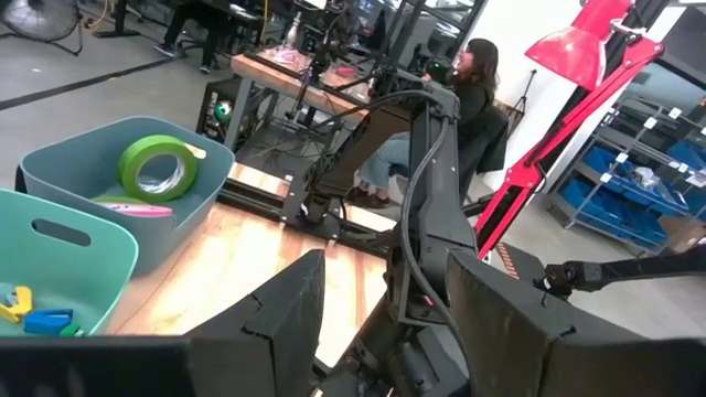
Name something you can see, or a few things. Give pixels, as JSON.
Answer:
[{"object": "person", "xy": [472, 82]}]

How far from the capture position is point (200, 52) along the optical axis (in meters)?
4.15

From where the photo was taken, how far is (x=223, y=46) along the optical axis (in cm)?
373.6

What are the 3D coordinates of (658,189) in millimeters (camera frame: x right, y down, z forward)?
(3597, -153, 4197)

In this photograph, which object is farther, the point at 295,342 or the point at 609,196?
the point at 609,196

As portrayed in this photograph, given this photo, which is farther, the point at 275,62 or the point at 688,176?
the point at 688,176

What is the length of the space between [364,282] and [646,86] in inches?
205.83

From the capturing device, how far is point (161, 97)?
2958 mm

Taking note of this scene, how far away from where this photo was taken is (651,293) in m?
3.82

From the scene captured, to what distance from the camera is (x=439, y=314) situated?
28.4 centimetres

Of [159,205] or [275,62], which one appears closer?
[159,205]

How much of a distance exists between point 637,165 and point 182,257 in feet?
16.91

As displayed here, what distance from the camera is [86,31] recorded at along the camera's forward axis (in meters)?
3.52

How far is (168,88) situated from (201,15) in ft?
3.26

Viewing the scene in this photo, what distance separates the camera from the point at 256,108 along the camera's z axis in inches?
99.04

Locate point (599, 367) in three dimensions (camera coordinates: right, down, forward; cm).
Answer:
(3.4, 2.3, 4.9)

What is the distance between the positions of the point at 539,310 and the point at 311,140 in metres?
3.01

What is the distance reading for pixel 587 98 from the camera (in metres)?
0.52
